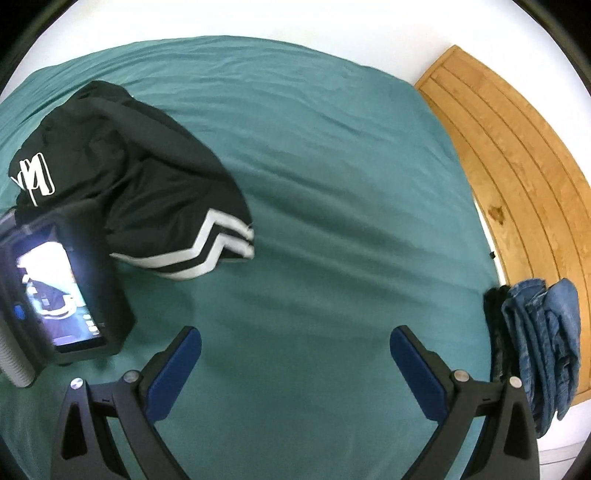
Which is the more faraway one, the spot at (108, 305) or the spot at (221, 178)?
the spot at (221, 178)
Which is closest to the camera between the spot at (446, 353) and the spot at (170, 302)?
the spot at (170, 302)
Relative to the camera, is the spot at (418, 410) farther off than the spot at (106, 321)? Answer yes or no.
yes
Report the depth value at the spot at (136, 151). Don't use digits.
two hundred ten millimetres
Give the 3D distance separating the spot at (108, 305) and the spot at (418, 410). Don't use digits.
three hundred forty-one millimetres
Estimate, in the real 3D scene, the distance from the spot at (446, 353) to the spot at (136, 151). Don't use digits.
four hundred ninety-six millimetres
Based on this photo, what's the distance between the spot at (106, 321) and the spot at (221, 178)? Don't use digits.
one hundred seventy-four millimetres
